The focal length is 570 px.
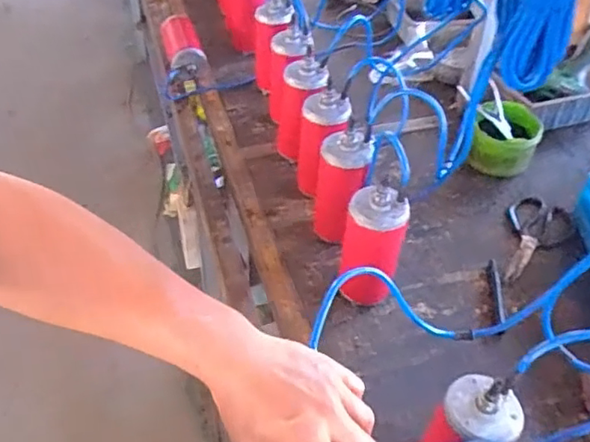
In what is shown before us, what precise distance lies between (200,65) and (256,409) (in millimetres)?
890

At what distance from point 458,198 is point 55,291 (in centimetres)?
73.0

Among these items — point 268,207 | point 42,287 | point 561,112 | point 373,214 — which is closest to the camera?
point 42,287

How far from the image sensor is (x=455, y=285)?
858mm

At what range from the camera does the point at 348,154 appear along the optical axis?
81.4 centimetres

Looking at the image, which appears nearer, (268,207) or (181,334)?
(181,334)

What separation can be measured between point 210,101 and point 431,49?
479 mm

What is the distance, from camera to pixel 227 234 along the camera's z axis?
0.922m

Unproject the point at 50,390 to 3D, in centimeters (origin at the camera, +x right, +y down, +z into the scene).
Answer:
(-61.4, 42.6, 141.1)

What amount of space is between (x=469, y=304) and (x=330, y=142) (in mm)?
306

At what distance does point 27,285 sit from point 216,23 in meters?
1.138

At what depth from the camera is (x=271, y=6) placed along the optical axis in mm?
1062

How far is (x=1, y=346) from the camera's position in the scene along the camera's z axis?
1.410 metres

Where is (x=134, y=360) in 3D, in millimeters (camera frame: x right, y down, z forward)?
(-404, 352, 1428)

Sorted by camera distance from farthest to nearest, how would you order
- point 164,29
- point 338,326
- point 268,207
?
point 164,29, point 268,207, point 338,326

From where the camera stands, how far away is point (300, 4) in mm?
1058

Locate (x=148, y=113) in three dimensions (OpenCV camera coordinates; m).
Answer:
(-0.639, -0.471, 2.472)

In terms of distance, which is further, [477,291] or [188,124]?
[188,124]

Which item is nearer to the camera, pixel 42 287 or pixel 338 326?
pixel 42 287

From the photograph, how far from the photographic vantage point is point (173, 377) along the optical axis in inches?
55.68

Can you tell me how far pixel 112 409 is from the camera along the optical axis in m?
1.417

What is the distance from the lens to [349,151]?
0.813 metres

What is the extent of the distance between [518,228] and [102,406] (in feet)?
3.511
